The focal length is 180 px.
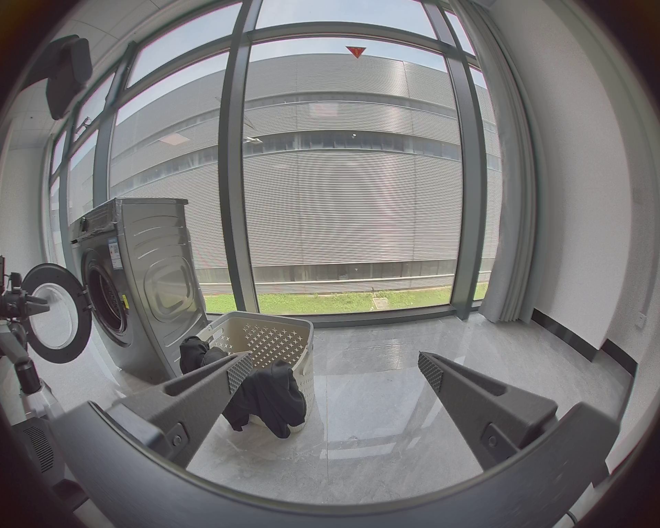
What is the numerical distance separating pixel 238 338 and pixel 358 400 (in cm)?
54.7

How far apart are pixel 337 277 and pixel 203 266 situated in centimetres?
87.7

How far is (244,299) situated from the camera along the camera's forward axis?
979mm

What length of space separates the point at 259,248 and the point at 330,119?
0.849m

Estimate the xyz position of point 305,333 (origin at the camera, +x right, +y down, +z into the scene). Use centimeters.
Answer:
(-8.5, 23.6, 58.2)

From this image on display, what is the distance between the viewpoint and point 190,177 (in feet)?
2.840

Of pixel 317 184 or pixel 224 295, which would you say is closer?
pixel 317 184

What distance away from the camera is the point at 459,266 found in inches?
41.23

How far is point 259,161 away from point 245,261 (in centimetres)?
58.5

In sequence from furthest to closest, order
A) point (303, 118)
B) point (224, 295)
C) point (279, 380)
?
point (224, 295), point (303, 118), point (279, 380)

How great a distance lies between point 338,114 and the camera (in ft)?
2.642

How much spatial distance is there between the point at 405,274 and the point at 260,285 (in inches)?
36.68

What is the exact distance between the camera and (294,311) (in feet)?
3.785

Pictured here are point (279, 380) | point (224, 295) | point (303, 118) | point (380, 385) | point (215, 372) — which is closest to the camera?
point (215, 372)

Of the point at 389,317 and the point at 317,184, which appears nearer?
the point at 317,184

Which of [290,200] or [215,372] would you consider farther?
[290,200]

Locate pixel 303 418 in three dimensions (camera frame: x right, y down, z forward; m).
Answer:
(-0.073, 0.419, 0.388)

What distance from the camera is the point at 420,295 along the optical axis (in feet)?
3.771

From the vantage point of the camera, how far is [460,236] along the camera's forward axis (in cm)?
102.5

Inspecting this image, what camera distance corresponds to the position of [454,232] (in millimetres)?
1019

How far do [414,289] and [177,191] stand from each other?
169.2cm

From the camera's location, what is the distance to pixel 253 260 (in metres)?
1.044

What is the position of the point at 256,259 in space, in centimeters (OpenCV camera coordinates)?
(-45.1, -2.9, 104.2)
